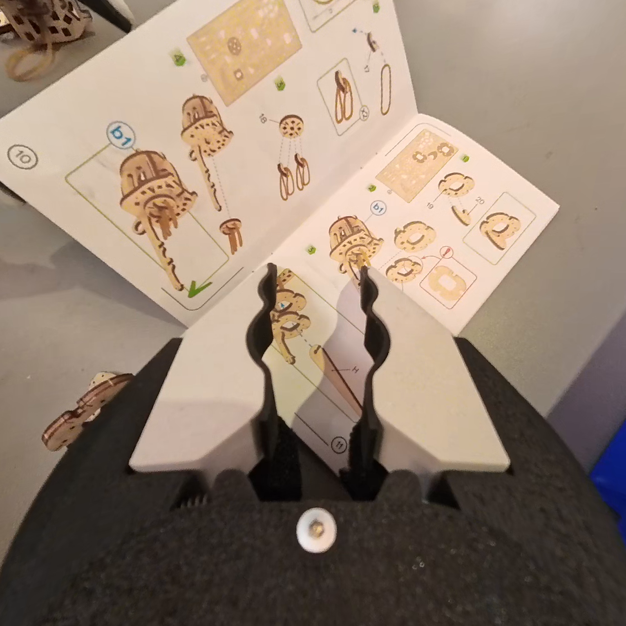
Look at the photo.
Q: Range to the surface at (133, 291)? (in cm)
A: 15.5 centimeters.
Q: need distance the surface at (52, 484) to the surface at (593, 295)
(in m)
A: 0.203 meters.
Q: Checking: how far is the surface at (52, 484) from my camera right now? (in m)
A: 0.062 meters.
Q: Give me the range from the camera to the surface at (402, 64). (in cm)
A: 15.8 centimeters.
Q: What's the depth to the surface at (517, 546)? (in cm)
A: 4.8 centimeters.
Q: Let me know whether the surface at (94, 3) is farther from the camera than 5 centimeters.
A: Yes.
